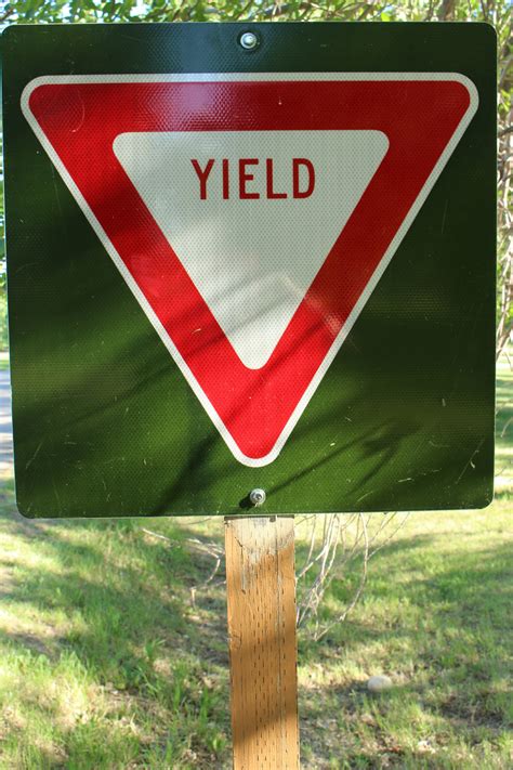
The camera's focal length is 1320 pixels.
Quick check: width of the yield sign? A rough figure will do.

0.5 metres

Camera distance of the yield sign? A rough figure will do.

1.6 metres

